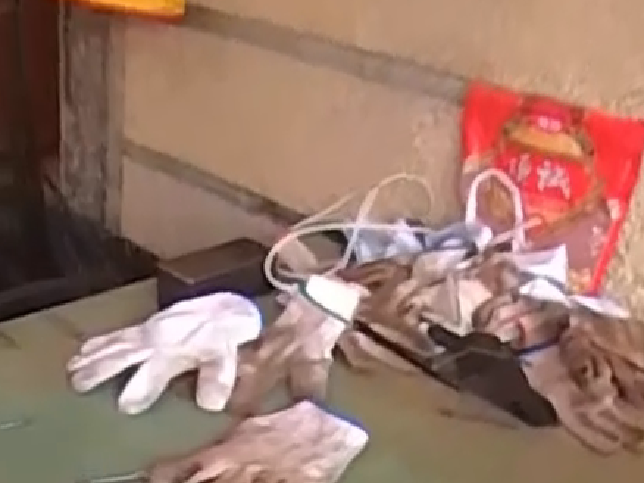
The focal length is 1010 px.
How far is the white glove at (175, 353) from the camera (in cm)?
89.8
